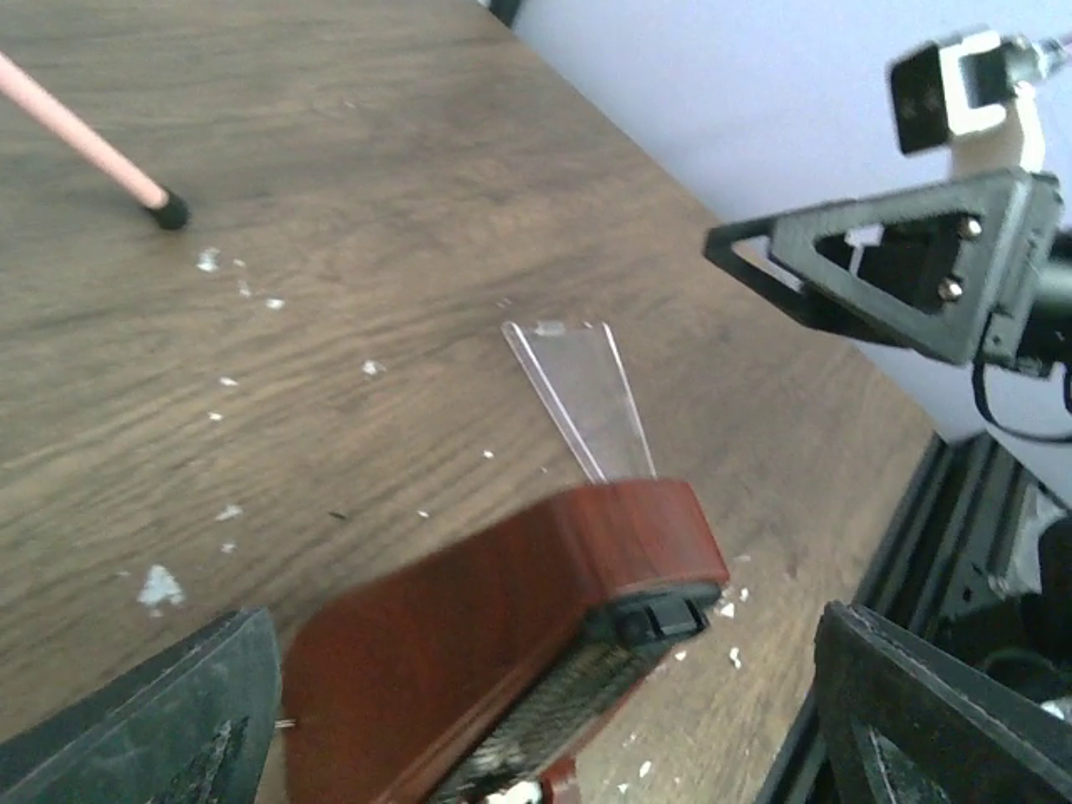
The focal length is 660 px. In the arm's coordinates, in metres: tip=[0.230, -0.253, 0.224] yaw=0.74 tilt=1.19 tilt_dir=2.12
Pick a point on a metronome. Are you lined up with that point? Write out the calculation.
Metronome: at (486, 645)
Going straight down, the gripper lands at: (370, 796)
Gap right in the image ≈ 0.008 m
Gap up in the image ≈ 0.019 m
Image right, in the arm's axes = (cos(yaw), sin(yaw)) = (cos(0.74), sin(0.74)) = (0.738, 0.674)
Image up, in the arm's axes = (-sin(yaw), cos(yaw)) = (-0.674, 0.738)
Move = gap right · image right + gap up · image up = 0.008 · (0.738, 0.674) + 0.019 · (-0.674, 0.738) = (-0.007, 0.019) m
Goal = tip + move = (0.230, -0.253) + (-0.007, 0.019) = (0.223, -0.234) m
Distance to move = √((-0.007)² + 0.019²) = 0.02025 m
Lined up (within 0.02 m)? 0.02025 ≥ 0.02, so no
